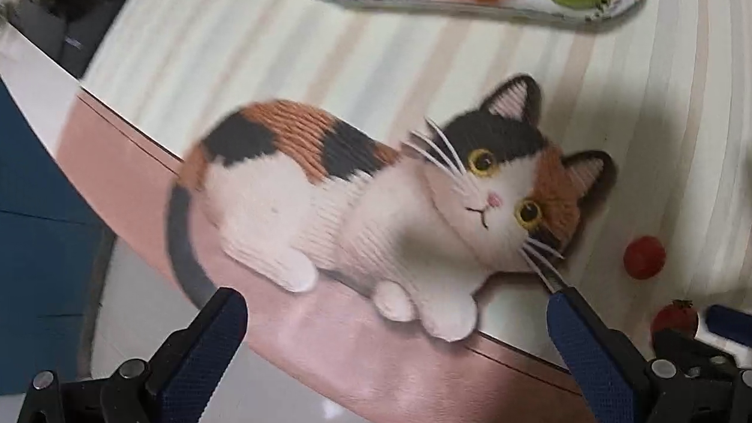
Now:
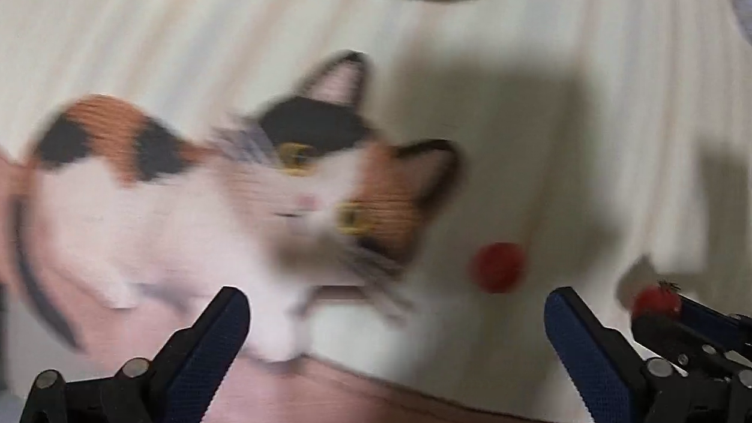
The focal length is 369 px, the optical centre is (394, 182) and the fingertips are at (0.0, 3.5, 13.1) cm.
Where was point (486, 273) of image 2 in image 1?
[634, 263]
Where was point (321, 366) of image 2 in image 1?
[491, 345]
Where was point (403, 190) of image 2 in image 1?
[568, 191]
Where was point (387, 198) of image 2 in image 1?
[556, 198]
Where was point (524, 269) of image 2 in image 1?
[664, 260]
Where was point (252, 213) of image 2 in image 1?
[445, 208]
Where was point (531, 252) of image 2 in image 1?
[667, 247]
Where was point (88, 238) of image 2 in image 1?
[268, 227]
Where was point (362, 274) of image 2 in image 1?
[534, 262]
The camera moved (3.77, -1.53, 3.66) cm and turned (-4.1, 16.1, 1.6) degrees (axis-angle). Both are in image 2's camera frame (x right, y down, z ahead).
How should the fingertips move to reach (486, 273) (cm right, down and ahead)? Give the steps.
Same point in image 1: (634, 263)
Lens distortion: too large to triangulate
Depth by eye ≈ 16.5 cm
Right of the camera ≈ 4.3 cm
Down from the camera ≈ 4.3 cm
From the fingertips = (right, down, depth) − fingertips = (4.3, 4.3, 16.5) − (0.0, 3.5, 13.1) = (4.3, 0.8, 3.4) cm
Between the fingers? no
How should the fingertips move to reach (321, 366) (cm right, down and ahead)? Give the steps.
Same point in image 1: (491, 345)
Lens distortion: too large to triangulate
Depth by eye ≈ 16.6 cm
Right of the camera ≈ -3.7 cm
Down from the camera ≈ 9.2 cm
From the fingertips = (right, down, depth) − fingertips = (-3.7, 9.2, 16.6) − (0.0, 3.5, 13.1) = (-3.7, 5.7, 3.5) cm
Between the fingers? no
